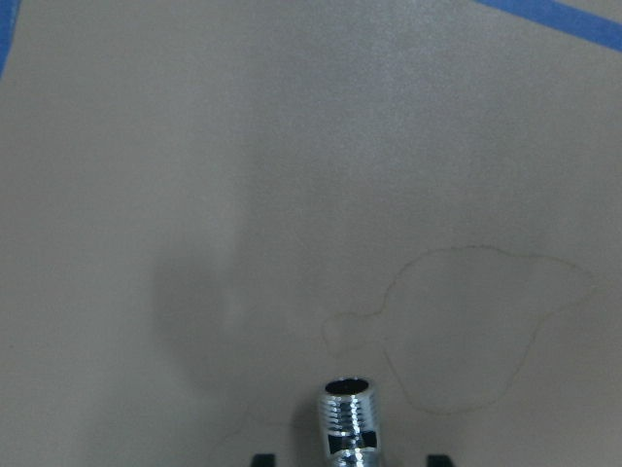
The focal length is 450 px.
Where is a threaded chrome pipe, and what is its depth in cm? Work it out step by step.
Pixel: (346, 403)
Edge pixels: (320, 425), (377, 420)
Size in the image = sqrt((377 - 320)^2 + (425 - 420)^2) = 57 px
Physical size ≈ 1.9 cm
Depth = focal length * physical size / size in the image = 450 * 1.9 / 57 = 15.0 cm
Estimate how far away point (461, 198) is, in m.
0.175
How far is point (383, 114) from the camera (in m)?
0.174
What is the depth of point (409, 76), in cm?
17.3
